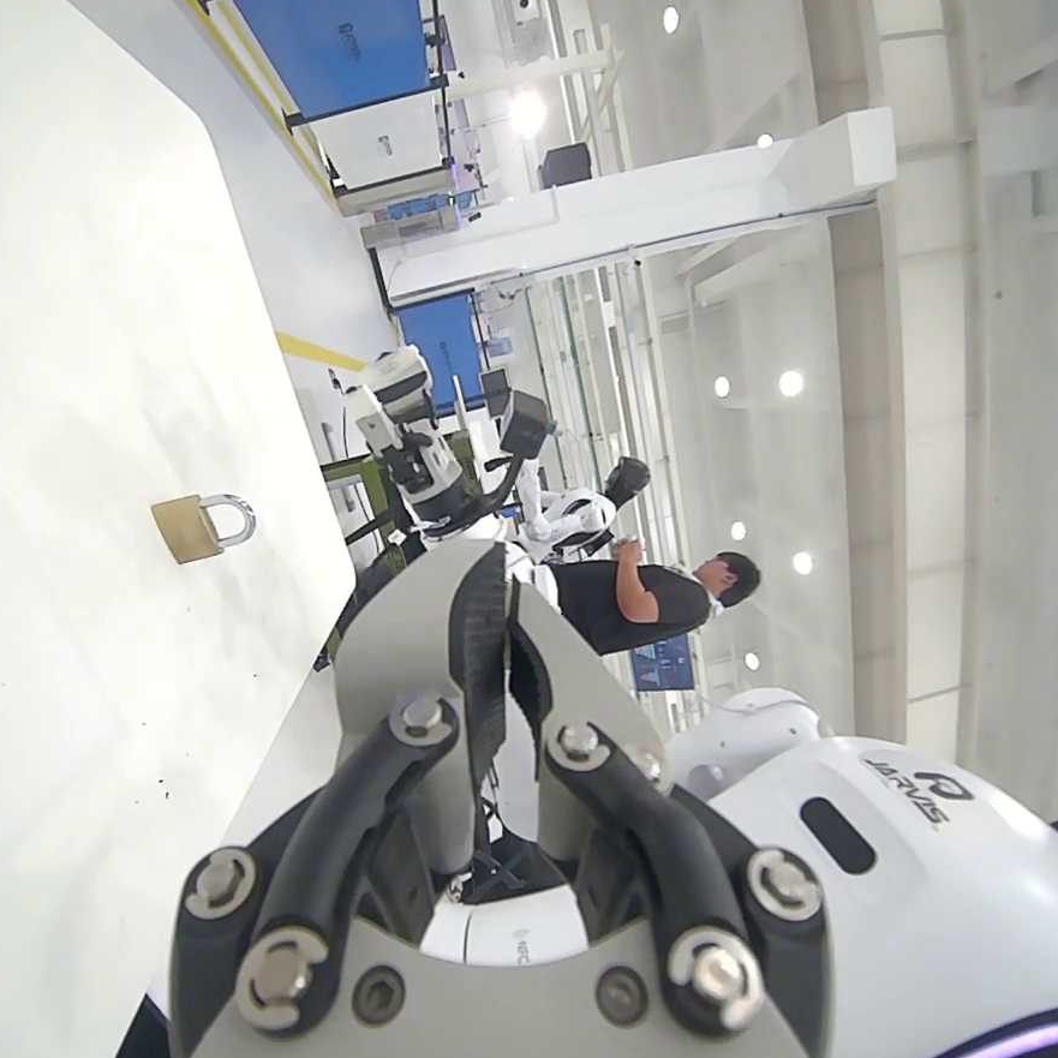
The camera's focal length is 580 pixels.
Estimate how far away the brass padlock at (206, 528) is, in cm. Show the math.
Physical size ≈ 4.2 cm
Opposite edges: (198, 496), (214, 555)
Apparent size = √((214 − 198)² + (555 − 496)²) = 61 px
Distance from the camera = focal length × physical size / apparent size = 580 × 4.2 / 61 = 39.9 cm
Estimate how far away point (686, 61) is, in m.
4.416
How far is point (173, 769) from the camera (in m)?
0.348
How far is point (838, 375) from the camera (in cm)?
396.5
